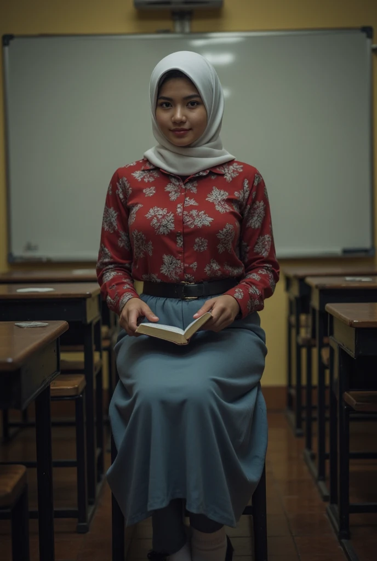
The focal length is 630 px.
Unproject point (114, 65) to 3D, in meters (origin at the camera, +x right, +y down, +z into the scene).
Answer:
(-0.47, -1.35, 3.97)

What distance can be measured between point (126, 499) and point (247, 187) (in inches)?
36.1

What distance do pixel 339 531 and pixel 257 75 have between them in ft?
9.26

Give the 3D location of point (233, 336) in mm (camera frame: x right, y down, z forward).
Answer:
(122, 152, 1709)

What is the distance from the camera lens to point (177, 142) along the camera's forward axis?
5.86 ft

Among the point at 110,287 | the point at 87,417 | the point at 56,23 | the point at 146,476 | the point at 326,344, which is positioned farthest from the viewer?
the point at 56,23

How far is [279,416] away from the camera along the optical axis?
393cm

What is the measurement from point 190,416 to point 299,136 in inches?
115

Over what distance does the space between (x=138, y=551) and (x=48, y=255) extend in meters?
2.37

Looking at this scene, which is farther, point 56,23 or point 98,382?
point 56,23

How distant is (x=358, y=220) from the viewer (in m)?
4.06

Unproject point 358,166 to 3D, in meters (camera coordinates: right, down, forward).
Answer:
(1.08, -0.73, 4.03)

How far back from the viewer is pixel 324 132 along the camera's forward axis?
4.03m

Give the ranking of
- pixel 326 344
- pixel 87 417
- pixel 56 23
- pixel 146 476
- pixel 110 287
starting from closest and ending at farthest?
pixel 146 476
pixel 110 287
pixel 87 417
pixel 326 344
pixel 56 23

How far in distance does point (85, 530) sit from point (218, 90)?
62.5 inches

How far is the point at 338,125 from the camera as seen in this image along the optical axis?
402 cm

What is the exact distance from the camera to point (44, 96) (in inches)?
157

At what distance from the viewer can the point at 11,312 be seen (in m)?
2.23

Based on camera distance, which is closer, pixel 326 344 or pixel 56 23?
pixel 326 344

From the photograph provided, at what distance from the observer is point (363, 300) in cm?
255

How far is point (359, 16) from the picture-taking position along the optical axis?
3.97 m

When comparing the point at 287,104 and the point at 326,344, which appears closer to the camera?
the point at 326,344

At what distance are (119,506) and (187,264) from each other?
69 centimetres
